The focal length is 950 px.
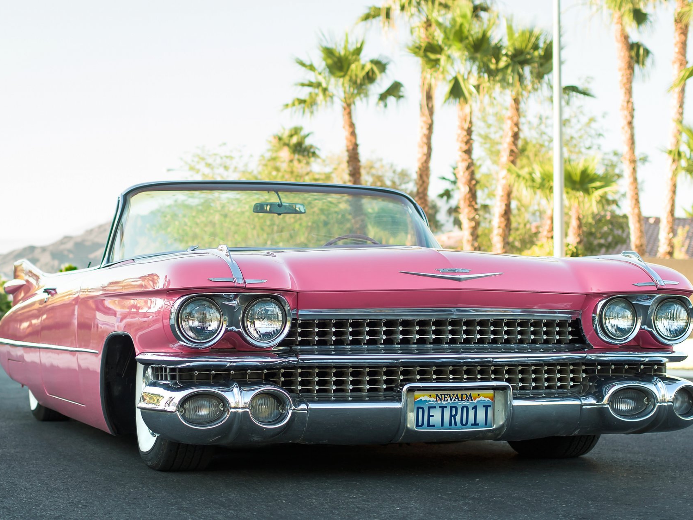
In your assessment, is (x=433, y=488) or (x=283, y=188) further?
(x=283, y=188)

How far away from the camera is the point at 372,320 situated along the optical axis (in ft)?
13.3

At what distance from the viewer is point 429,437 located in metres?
4.01

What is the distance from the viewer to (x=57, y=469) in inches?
187

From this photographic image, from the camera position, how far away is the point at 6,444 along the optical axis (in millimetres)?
5695

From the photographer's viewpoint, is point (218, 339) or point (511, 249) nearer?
point (218, 339)

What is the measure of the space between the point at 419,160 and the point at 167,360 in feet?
68.6

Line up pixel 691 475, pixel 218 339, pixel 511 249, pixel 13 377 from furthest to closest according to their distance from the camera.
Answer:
pixel 511 249
pixel 13 377
pixel 691 475
pixel 218 339

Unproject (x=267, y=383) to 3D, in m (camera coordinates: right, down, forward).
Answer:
(-0.33, 0.50, 3.90)

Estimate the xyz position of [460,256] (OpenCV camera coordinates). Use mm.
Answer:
(518, -15, 4298)

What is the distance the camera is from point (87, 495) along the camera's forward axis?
13.2ft

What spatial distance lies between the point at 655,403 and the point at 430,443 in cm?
162

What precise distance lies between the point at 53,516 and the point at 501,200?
19.0 metres

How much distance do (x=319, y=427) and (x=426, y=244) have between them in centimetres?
189

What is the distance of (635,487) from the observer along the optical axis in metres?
4.25

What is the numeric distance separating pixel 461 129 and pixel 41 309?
18.0 meters

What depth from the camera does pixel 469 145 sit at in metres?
22.8

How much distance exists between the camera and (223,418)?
3806mm

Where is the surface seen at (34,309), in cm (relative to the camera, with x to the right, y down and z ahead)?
(-198, 31, 601)

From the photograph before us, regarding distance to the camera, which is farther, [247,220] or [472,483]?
[247,220]

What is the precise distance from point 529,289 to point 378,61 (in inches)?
851

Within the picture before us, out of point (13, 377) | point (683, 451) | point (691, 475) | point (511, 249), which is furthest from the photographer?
point (511, 249)

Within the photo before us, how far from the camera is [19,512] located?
3.71 meters
